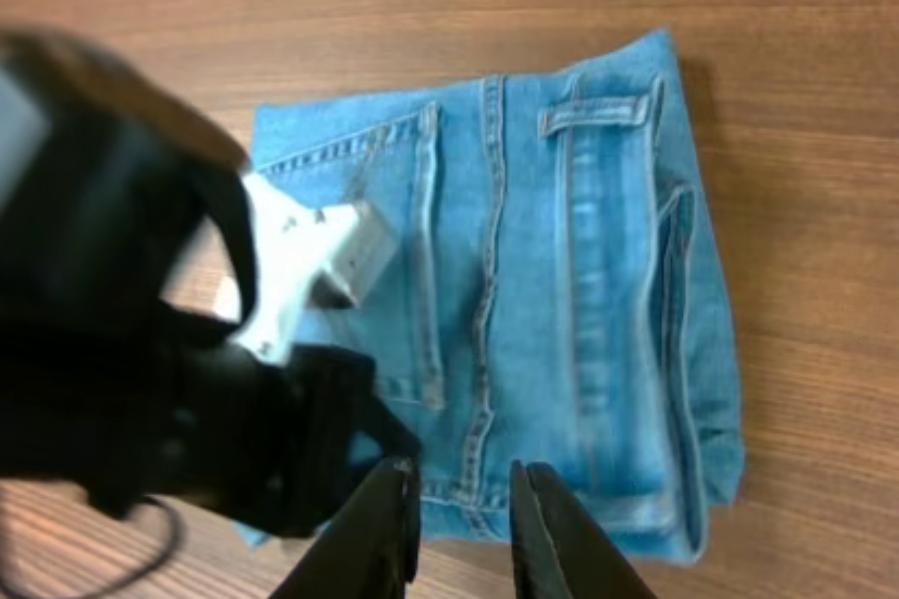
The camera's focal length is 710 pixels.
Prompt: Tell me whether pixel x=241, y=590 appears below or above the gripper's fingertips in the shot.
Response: Below.

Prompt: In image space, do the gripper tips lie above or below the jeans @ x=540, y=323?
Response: Below.

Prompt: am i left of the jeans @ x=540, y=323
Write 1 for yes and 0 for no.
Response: 1

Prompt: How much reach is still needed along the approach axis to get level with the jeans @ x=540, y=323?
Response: Approx. 0.214 m.

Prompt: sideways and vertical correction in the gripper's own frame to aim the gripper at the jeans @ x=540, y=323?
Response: 0.035 m right, 0.106 m down.

